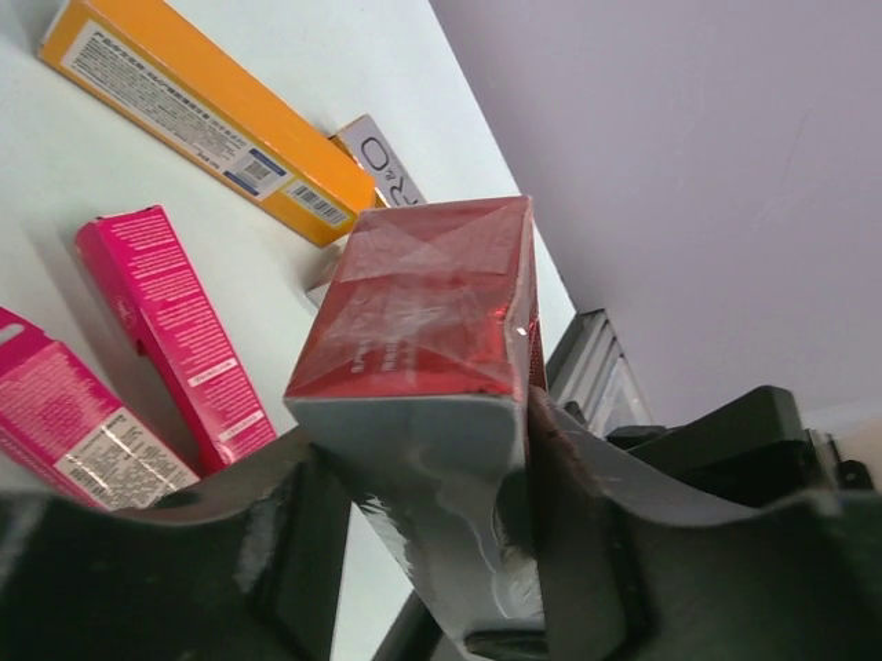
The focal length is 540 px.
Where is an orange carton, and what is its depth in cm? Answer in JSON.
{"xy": [132, 54], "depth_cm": 26.3}
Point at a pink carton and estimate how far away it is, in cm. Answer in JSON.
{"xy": [132, 254], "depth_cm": 24.6}
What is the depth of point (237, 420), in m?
0.267
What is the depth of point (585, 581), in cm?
8.1
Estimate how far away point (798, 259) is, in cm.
65.6
